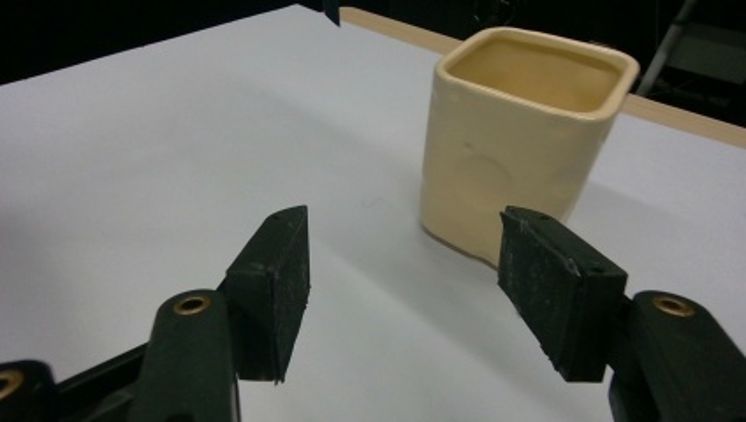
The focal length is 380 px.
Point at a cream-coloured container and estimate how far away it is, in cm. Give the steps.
Pixel: (532, 87)
Endpoints: (452, 246), (552, 36)
Apparent span = √((552 − 452)² + (246 − 36)²) = 233 px
Real span ≈ 12.8 cm
Distance from the camera = focal length × real span ÷ apparent span = 380 × 12.8 ÷ 233 = 20.9 cm
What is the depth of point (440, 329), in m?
0.202
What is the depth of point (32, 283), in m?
0.225
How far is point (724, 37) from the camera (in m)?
1.184
